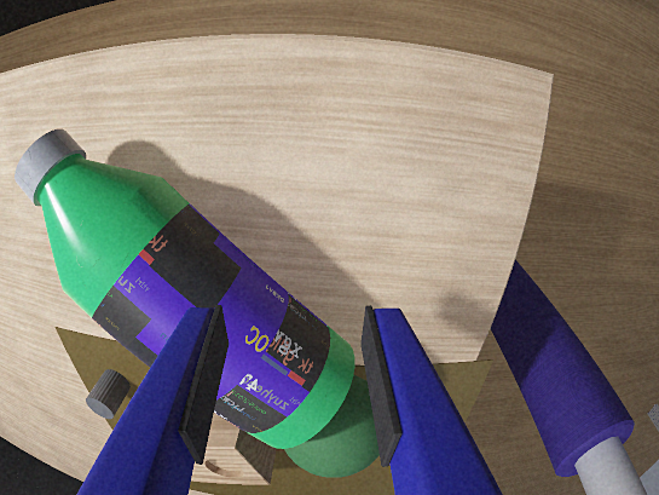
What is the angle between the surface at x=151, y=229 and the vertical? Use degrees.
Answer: 28
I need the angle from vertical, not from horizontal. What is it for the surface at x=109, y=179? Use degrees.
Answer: 12
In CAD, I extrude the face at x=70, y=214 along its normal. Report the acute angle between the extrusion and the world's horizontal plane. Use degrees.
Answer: 50
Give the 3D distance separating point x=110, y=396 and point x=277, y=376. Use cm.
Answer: 15
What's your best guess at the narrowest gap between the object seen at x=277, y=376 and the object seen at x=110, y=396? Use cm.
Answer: 10
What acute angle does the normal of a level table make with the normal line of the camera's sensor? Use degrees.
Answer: 27
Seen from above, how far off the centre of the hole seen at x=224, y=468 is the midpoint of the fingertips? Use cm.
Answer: 16
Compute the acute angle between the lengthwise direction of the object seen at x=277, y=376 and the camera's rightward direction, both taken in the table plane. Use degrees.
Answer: 47
